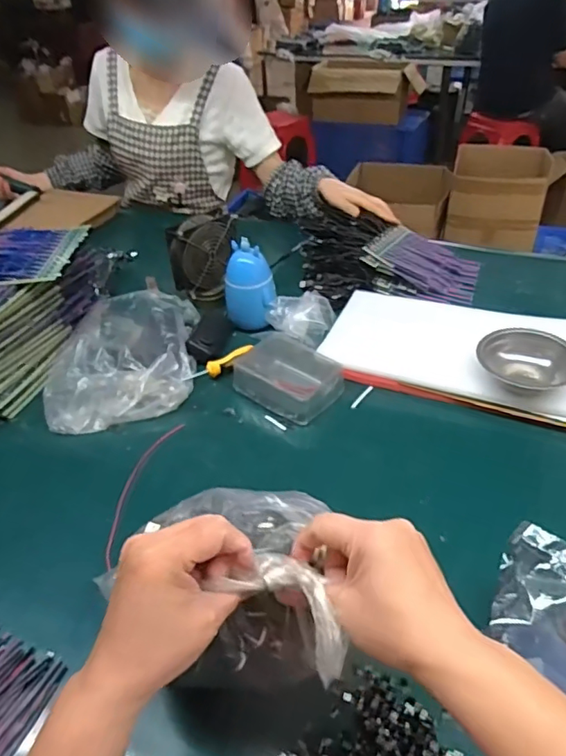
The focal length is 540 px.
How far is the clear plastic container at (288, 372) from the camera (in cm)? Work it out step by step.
Edge pixels: (242, 354), (329, 406)
True size ≈ 14.6 cm
Size in pixels = √((329 − 242)² + (406 − 354)²) = 101 px
Depth = focal length × true size / size in pixels = 540 × 14.6 / 101 = 78.1 cm
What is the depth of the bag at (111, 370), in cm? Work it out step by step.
Edge pixels: (50, 369), (196, 369)
True size ≈ 22.3 cm
Size in pixels = 196 − 50 = 146 px
Depth = focal length × true size / size in pixels = 540 × 22.3 / 146 = 82.5 cm
